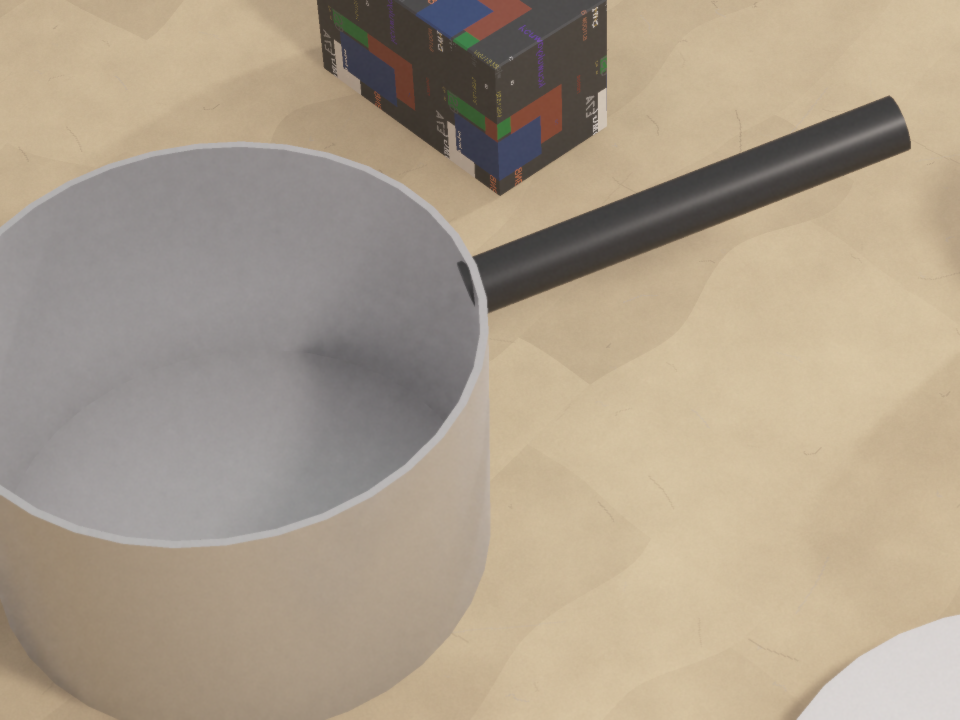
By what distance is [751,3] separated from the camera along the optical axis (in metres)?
1.196

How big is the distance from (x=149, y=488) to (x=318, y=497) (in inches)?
2.67

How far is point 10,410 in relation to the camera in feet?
3.222

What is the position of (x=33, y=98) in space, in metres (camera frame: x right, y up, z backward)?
(-0.207, 0.121, -1.167)

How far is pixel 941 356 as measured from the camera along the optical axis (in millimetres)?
1037

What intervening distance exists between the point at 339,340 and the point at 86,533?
0.713 feet

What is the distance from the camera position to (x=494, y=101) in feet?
3.514

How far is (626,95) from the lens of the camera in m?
1.154

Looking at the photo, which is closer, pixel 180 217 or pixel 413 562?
pixel 413 562

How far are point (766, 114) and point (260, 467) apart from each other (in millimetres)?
300

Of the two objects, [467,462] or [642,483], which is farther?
[642,483]

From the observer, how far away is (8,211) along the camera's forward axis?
1116 mm

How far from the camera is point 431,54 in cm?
109.1

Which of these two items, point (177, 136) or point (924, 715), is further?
point (177, 136)

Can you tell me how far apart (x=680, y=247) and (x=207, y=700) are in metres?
0.311

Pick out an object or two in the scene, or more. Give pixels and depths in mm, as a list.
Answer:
- pot (281, 407): 1025 mm

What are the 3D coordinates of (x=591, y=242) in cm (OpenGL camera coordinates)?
(4.1, 4.3, -91.9)

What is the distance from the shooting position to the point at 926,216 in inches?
43.05
